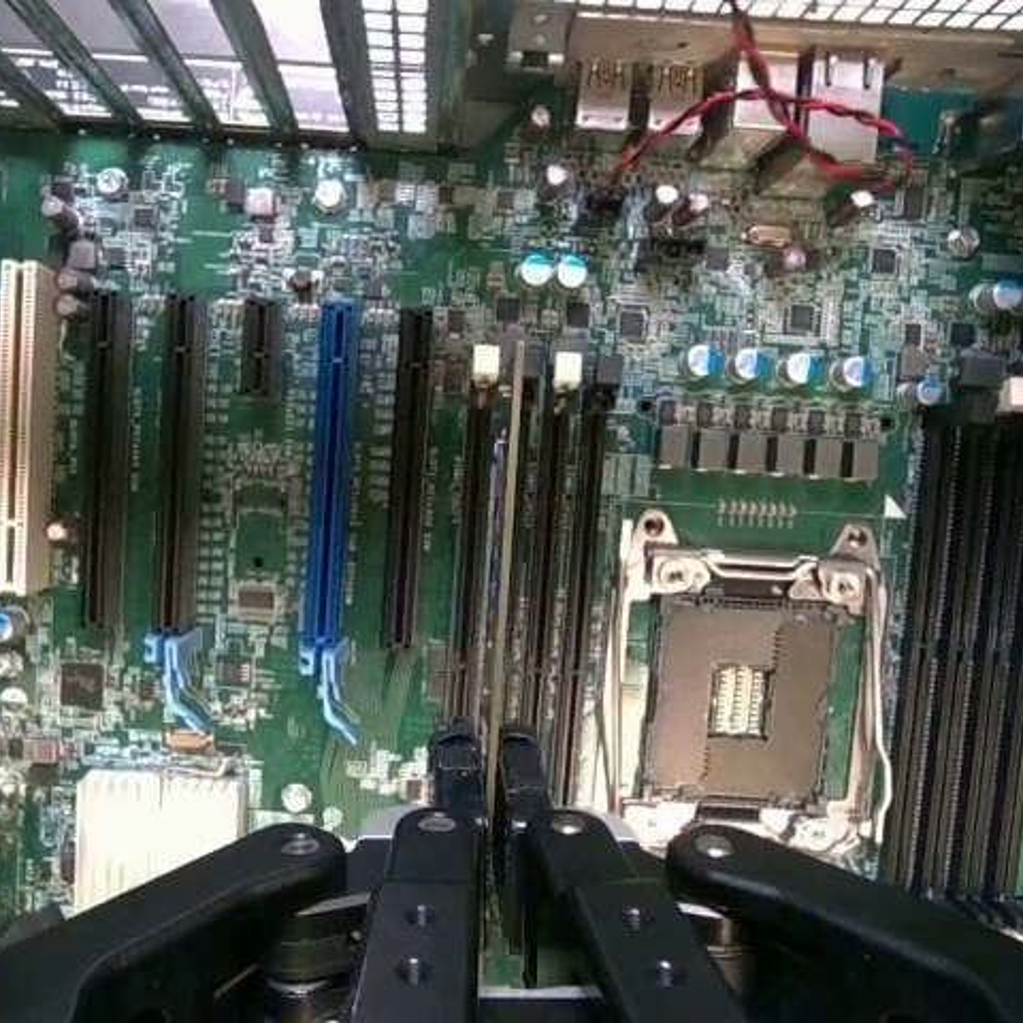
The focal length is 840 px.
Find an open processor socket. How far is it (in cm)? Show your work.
Position in the image: (749, 683)
Endpoints: (607, 678), (881, 695)
Apparent size = sqrt((881 - 607)^2 + (695 - 678)^2) = 275 px
Physical size: about 7.7 cm
Depth = focal length * physical size / apparent size = 840 * 7.7 / 275 = 23.5 cm
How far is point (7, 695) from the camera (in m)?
0.24
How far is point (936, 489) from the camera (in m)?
0.23
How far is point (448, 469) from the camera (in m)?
0.23
